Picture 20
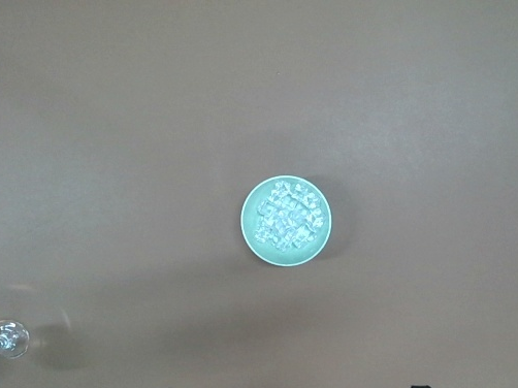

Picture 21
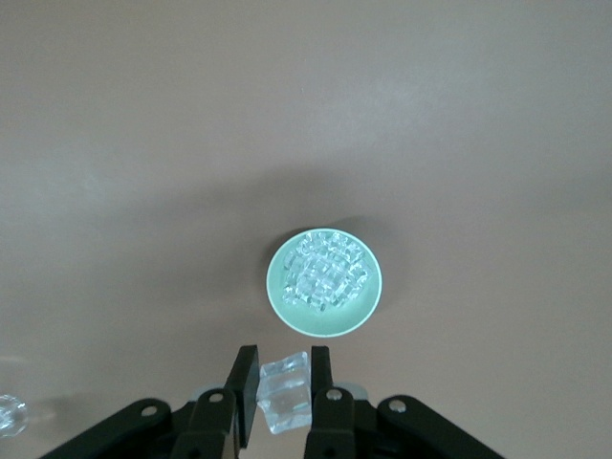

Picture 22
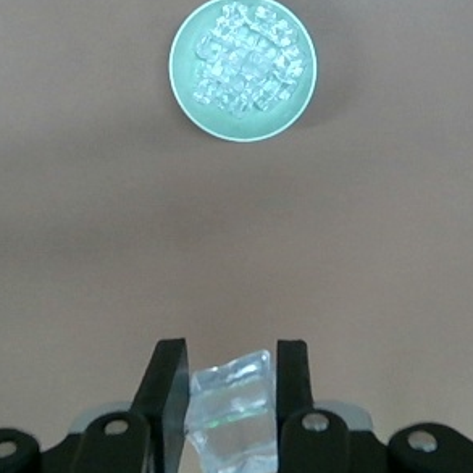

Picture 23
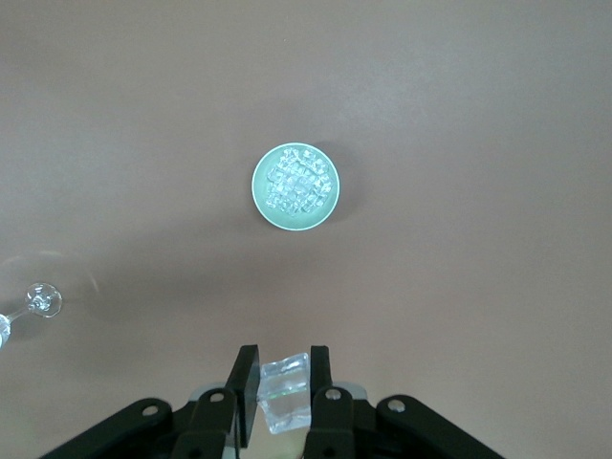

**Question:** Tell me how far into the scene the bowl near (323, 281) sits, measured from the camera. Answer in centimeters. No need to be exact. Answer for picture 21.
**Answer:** 46 cm

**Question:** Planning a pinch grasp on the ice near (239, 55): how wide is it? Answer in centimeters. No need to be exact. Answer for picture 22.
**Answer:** 10 cm

